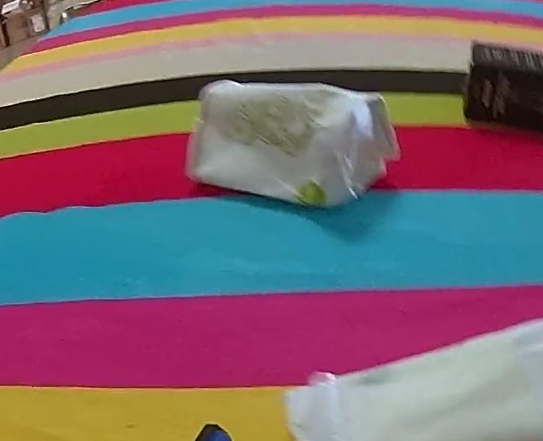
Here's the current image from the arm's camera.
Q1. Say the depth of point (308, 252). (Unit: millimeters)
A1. Depth: 216 mm.

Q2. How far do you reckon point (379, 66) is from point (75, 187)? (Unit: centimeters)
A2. It's about 22.3 cm.

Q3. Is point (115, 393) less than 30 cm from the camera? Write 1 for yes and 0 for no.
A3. 1

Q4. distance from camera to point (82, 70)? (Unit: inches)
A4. Looks like 16.8 in.

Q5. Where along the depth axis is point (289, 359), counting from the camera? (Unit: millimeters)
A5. Somewhere near 175 mm.

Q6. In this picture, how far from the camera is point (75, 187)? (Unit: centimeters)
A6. It's about 27.9 cm away.

